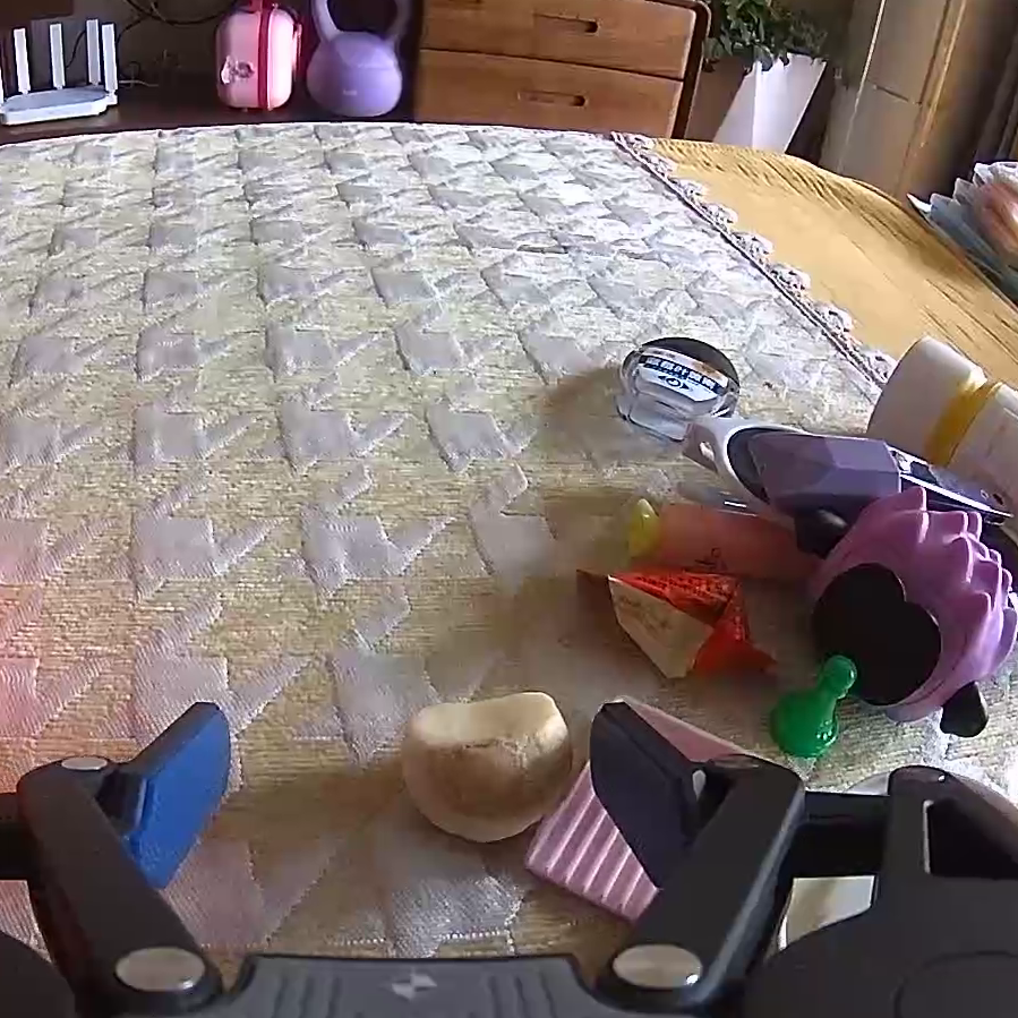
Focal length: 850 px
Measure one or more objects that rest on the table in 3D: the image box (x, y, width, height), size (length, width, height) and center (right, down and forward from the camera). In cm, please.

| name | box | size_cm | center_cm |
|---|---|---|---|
| green game pawn | [769, 656, 88, 103] | [1.5, 1.0, 2.4] | [6.9, 4.5, 17.8] |

